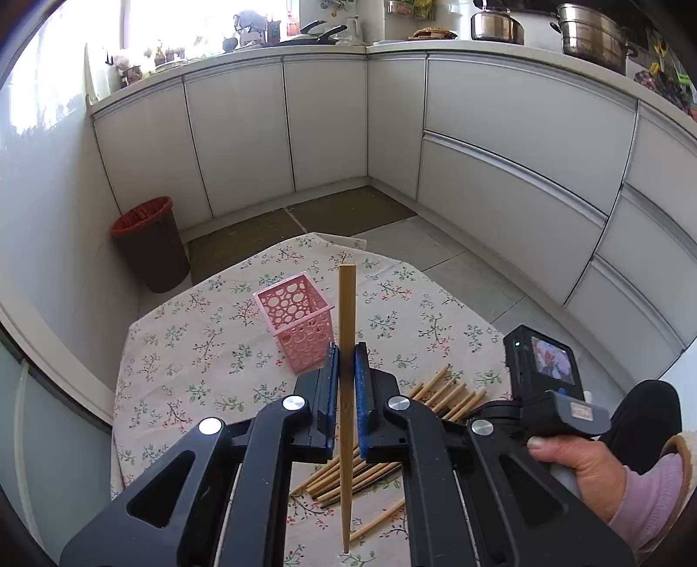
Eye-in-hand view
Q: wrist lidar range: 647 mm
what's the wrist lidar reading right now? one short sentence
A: The wrist lidar reads 647 mm.
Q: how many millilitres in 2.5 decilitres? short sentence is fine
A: 2.5 decilitres is 250 millilitres.
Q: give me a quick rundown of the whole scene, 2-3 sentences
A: A gripper is holding a thin wooden stick upright over a table covered with a floral cloth, with more sticks lying loose beneath it and a perforated holder further back. A person's hand is at the right, next to a small device with a screen. Behind the table is a kitchen with pale cabinets, pots on the counter and a bin on the floor.
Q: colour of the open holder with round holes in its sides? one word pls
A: Pink
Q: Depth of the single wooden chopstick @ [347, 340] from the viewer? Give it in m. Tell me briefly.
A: Approximately 0.114 m.
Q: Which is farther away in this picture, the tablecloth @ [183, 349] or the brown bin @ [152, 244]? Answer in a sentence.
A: That's the brown bin.
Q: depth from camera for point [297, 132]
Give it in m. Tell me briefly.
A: About 1.027 m.
